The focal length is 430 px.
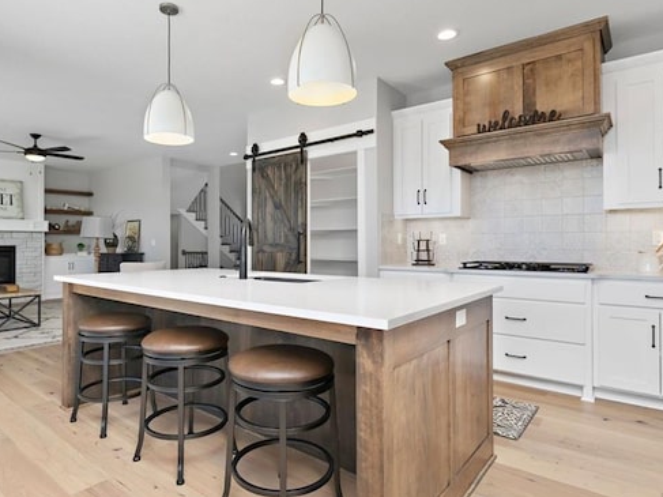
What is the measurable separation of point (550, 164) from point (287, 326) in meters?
3.17

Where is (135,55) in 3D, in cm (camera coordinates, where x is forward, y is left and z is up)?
(354, 167, 165)

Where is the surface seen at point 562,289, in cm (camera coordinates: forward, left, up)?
(327, -166, -30)

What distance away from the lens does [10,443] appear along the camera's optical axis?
7.30ft

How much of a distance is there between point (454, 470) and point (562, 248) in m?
2.61

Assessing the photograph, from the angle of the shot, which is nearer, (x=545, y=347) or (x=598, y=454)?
(x=598, y=454)

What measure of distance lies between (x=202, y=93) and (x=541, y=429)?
13.9 feet

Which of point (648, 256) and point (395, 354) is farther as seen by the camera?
point (648, 256)

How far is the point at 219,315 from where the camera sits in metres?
1.95

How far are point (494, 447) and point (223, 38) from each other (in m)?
3.36

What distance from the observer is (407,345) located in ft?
4.99

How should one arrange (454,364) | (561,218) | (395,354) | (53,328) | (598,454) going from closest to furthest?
(395,354)
(454,364)
(598,454)
(561,218)
(53,328)

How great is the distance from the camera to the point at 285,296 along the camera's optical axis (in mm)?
1848

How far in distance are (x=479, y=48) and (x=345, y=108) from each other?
1.34 m

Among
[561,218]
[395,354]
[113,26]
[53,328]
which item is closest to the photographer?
[395,354]

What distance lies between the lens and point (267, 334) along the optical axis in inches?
93.9

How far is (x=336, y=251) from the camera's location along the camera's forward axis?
5021mm

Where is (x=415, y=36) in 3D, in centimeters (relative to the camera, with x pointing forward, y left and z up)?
(341, -64, 165)

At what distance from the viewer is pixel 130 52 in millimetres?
3487

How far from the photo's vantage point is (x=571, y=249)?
3798 mm

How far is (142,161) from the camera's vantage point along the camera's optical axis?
7.96m

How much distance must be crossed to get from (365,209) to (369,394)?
116 inches

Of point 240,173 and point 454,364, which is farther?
point 240,173
